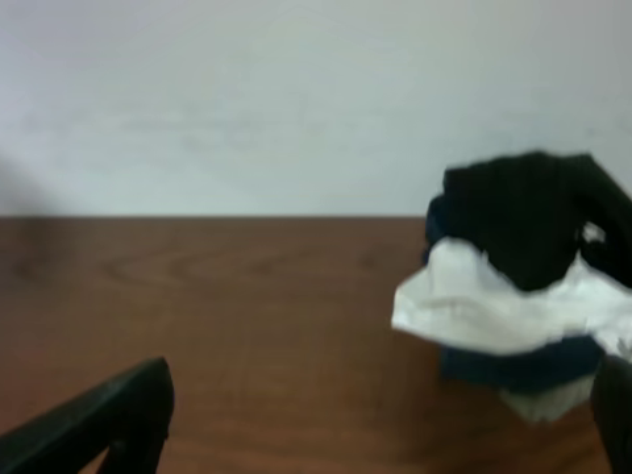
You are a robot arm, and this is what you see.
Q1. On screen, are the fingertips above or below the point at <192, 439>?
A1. Above.

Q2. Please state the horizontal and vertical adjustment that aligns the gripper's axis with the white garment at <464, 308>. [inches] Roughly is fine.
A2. Right 3 in, then down 6 in.

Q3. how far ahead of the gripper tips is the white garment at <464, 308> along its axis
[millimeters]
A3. About 262 mm.

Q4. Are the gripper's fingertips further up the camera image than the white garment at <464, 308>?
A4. No.

